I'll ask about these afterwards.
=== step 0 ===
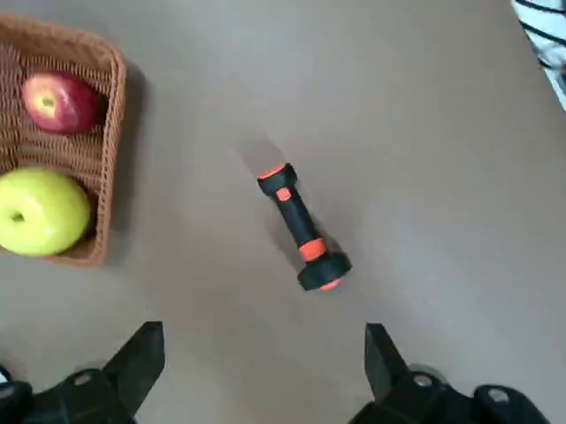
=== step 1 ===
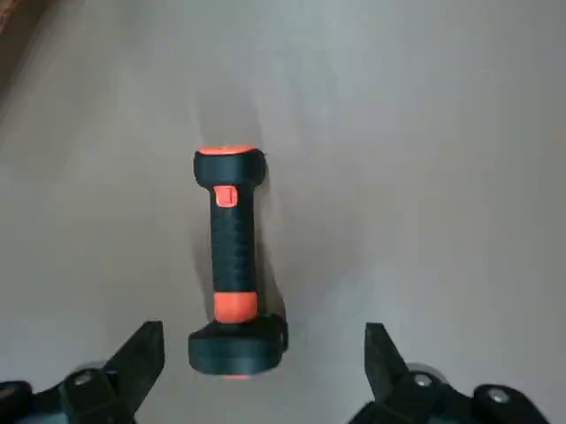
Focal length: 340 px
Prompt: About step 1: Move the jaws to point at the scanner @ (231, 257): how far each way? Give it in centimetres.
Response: 3.0 cm to the left and 1.2 cm up.

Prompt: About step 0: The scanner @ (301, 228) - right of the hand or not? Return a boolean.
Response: true

